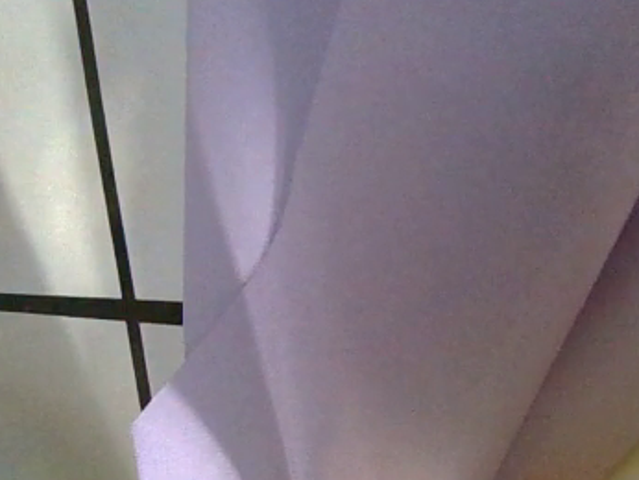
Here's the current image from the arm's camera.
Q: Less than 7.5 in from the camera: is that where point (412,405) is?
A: Yes
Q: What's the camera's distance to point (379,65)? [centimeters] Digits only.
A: 8.5
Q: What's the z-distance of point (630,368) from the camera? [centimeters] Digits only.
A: 7.1
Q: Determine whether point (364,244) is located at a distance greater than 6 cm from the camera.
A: Yes
